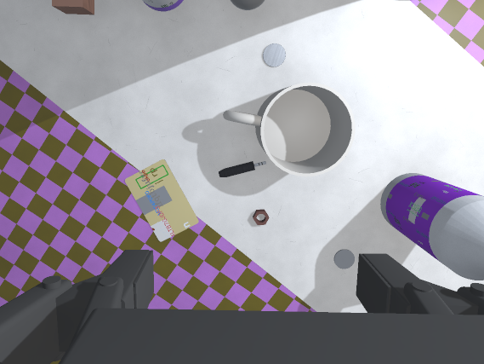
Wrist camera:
Find the left/right offset of the bottle at (443,222) relative to the tips of the gripper. Give it in centimeters. No need to be exact.
Answer: Right: 17 centimetres
How far apart are the fingertips and the coin at (344,258)? Give it in centimeters. No need to be exact.
Answer: 34 centimetres
The mug at (303,128) — how much sideways and how much up or down to line up? Give it in centimeters. No need to be exact.
Answer: Right: 7 centimetres and up: 3 centimetres
How much further along its pointing direction must the tool tip go to reach the level of the nut at (263,221)? Give it in centimeters. No need to be exact.
Answer: 29 centimetres
How far is the fingertip position from the card at (162,200)? Give it in centimeters. No need to be exact.
Answer: 31 centimetres
how far do I still have to push forward to be even with the bottle at (443,222)
Give it in centimeters. No need to be exact.
Answer: 17 centimetres
Robot self-check: advance 14 centimetres in gripper direction; still short of the coin at (274,54)?
Answer: Yes
Measure the sideways offset of the nut at (263,221) from the jaws. Give it in centimeters. No need to be exact.
Answer: Right: 3 centimetres
